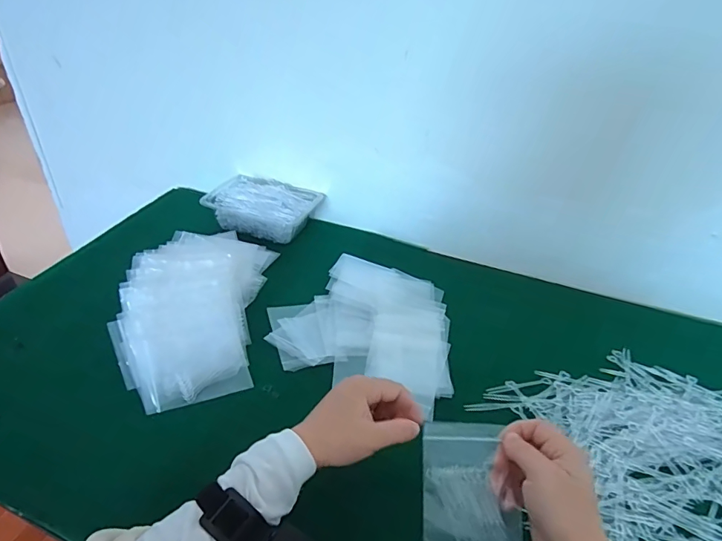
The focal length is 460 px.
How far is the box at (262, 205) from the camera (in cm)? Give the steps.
Opposite edges: (204, 195), (306, 222)
Real size: about 17.8 cm
Size in pixels = sqrt((306 - 204)^2 + (222 - 195)^2) = 106 px
Depth = focal length * real size / size in pixels = 460 * 17.8 / 106 = 77.2 cm
